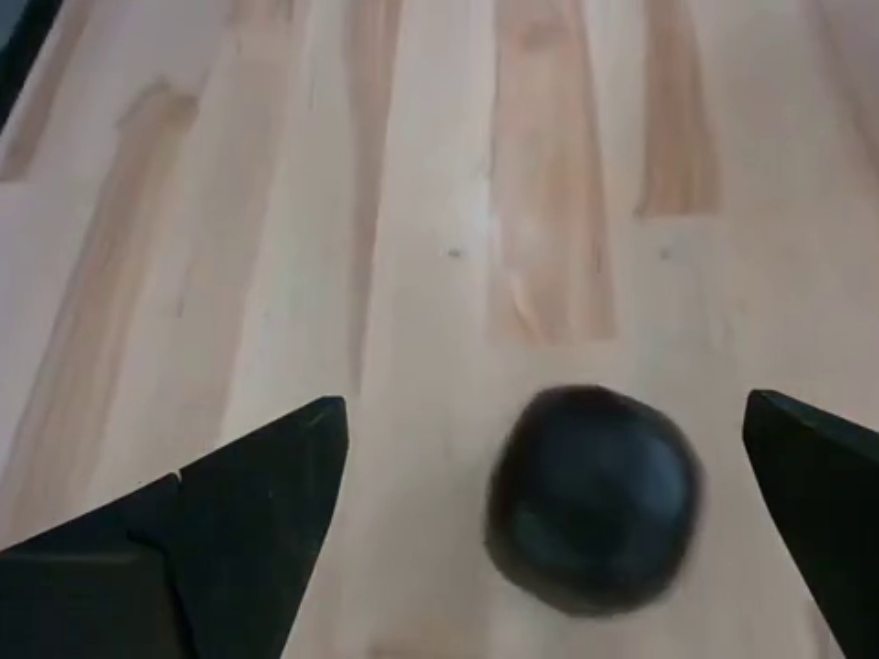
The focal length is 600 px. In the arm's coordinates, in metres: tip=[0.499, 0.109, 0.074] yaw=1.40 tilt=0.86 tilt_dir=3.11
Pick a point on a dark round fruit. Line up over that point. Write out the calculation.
Dark round fruit: at (592, 493)
Where the gripper would land: (572, 475)
Error right in the image ≈ 0.005 m
Error up in the image ≈ -0.004 m
Image right, in the arm's axes = (cos(yaw), sin(yaw)) = (cos(1.40), sin(1.40)) = (0.170, 0.985)
Image up, in the arm's axes = (-sin(yaw), cos(yaw)) = (-0.985, 0.170)
Move = error right × image right + error up × image up = 0.005 × (0.170, 0.985) + (-0.004) × (-0.985, 0.170) = (0.005, 0.004) m
Goal = tip + move = (0.499, 0.109) + (0.005, 0.004) = (0.504, 0.113) m
Length of the move = √(0.005² + 0.004²) = 0.006 m
Lined up to begin with (within 0.02 m)? 0.006 < 0.02, so yes
